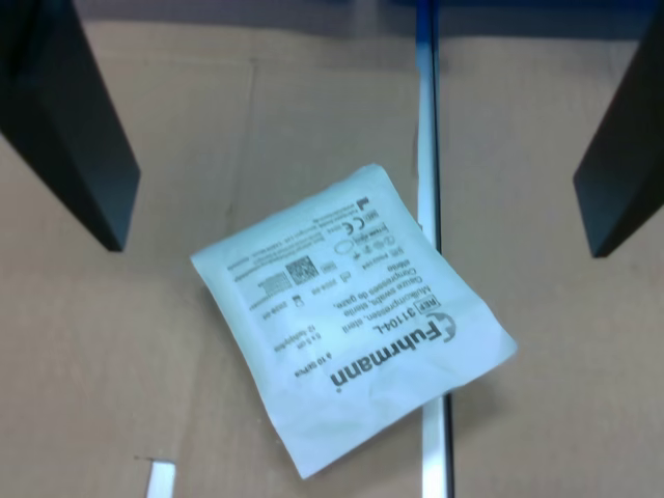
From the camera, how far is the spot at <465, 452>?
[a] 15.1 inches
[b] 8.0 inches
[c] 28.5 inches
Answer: b
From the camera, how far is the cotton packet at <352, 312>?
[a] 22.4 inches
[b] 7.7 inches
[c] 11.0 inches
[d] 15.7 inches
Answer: b
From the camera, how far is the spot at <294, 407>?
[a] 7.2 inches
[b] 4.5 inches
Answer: a
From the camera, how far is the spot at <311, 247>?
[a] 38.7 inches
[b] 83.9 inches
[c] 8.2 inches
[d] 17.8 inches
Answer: c
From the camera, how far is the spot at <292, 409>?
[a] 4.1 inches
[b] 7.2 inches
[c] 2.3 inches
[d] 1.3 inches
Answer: b
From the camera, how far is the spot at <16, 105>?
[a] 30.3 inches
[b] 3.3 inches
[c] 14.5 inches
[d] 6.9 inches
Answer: b
